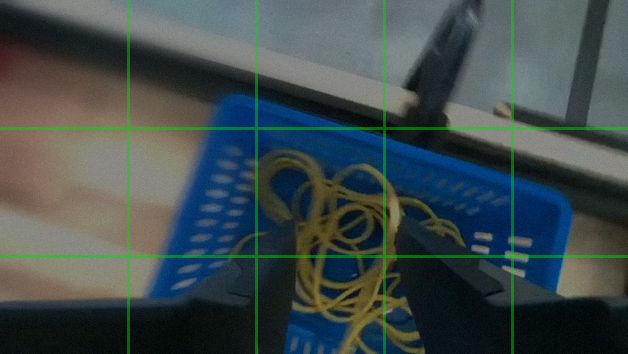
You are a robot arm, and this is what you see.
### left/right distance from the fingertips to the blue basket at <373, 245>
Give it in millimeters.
Right: 18mm

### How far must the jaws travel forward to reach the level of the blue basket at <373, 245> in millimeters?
Approximately 53mm

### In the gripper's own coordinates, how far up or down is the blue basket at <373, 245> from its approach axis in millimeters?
Down: 40mm

